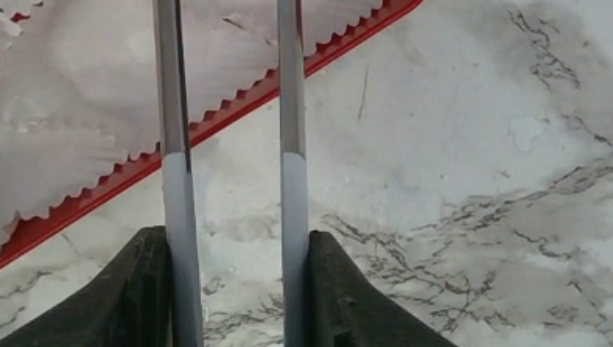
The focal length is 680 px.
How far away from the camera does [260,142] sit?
0.814 ft

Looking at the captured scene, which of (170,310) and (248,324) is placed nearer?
(170,310)

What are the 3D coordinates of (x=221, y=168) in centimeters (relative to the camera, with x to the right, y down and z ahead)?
(-3.2, -0.2, 24.8)

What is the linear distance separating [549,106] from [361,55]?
80mm

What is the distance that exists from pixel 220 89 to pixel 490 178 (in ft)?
0.378

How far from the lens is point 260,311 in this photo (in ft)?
0.879

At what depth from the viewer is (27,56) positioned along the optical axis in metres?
0.205

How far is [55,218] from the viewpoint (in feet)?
0.638

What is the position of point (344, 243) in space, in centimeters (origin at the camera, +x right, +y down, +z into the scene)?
(1.4, 2.7, 26.7)

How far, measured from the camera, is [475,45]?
256 millimetres

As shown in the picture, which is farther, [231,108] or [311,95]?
[311,95]

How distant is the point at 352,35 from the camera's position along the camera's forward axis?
20.3 centimetres

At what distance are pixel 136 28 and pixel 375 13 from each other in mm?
79

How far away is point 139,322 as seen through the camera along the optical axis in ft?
0.305

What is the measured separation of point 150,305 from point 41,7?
0.137 m

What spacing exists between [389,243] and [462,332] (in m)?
0.054

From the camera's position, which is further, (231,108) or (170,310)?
(231,108)

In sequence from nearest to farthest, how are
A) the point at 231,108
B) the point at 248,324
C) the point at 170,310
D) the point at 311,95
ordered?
the point at 170,310
the point at 231,108
the point at 311,95
the point at 248,324

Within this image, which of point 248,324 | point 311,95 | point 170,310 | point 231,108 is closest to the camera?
point 170,310

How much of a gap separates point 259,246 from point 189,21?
90 millimetres

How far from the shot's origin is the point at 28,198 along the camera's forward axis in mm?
229

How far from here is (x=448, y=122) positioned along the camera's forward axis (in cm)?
26.2

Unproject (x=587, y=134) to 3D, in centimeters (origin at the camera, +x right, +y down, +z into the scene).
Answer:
(11.2, -1.6, 27.6)
